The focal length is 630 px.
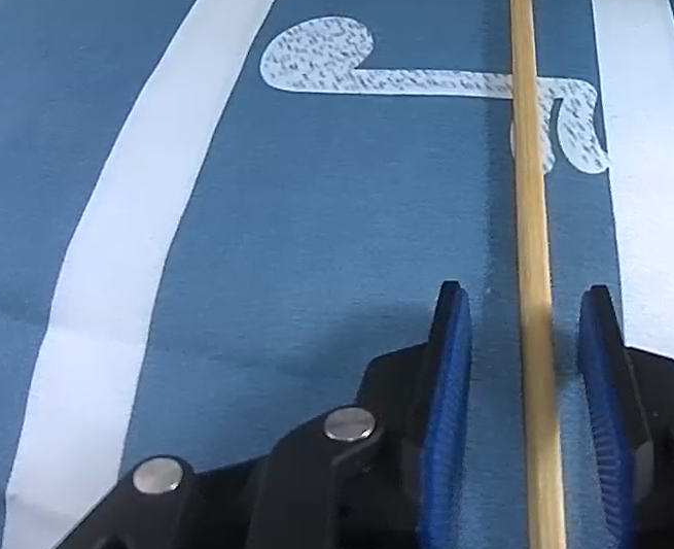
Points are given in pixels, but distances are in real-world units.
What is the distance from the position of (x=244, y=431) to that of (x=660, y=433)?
0.082 meters

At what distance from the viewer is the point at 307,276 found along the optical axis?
14.4cm

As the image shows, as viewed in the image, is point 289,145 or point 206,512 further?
point 289,145

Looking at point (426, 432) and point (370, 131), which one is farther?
point (370, 131)

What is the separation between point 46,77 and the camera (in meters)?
0.188

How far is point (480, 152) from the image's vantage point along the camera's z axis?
155mm

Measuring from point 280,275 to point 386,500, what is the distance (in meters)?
0.075

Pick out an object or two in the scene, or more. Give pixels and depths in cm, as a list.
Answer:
- chopstick (533, 204): 14.1 cm
- counter (13, 122): 18.1 cm

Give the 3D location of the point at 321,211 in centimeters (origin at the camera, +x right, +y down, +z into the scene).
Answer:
(-0.4, -1.5, 15.2)

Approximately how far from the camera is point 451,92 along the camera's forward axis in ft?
0.544

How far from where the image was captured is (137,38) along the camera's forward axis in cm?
19.2

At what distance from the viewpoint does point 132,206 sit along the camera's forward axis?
159mm

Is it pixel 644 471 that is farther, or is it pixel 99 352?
pixel 99 352

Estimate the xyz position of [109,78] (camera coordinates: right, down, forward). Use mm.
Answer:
(-74, -56, 184)

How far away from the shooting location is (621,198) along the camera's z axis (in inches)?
5.63

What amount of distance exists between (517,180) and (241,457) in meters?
0.090

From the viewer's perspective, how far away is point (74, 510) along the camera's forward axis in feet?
0.406

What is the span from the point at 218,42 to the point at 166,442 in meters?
0.119
